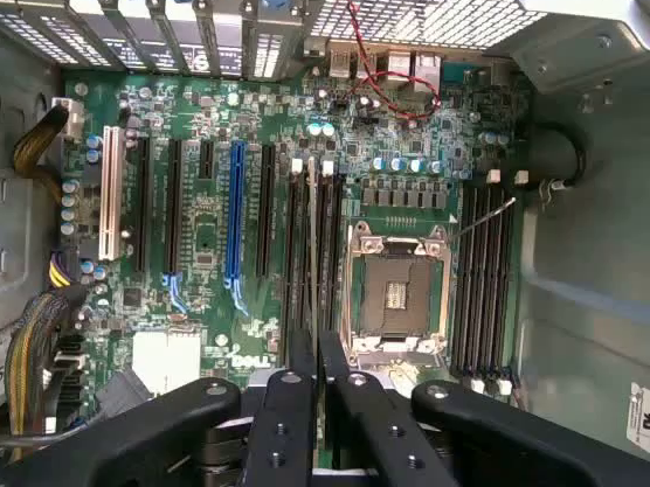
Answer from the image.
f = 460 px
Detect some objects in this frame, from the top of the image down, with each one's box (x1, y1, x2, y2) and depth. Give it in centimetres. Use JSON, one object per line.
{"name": "green computer motherboard", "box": [62, 63, 531, 415], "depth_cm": 31.6}
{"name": "black yellow cable bundle", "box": [12, 105, 69, 203], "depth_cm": 23.6}
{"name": "white expansion slot", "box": [98, 126, 125, 260], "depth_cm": 29.1}
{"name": "black memory slot", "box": [132, 138, 151, 272], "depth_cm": 30.0}
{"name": "black memory slot", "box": [164, 139, 182, 274], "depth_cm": 30.1}
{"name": "black memory slot", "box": [199, 140, 214, 180], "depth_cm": 30.3}
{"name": "blue expansion slot", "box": [224, 141, 248, 315], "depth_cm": 30.4}
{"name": "black memory slot", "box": [256, 144, 276, 278], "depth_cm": 30.5}
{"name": "black memory slot", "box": [279, 174, 300, 364], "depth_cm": 31.2}
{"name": "black memory slot", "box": [324, 175, 343, 329], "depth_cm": 31.9}
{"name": "black memory slot", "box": [493, 208, 514, 367], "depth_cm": 32.9}
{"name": "black yellow cable bundle", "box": [6, 285, 87, 434], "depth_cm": 22.7}

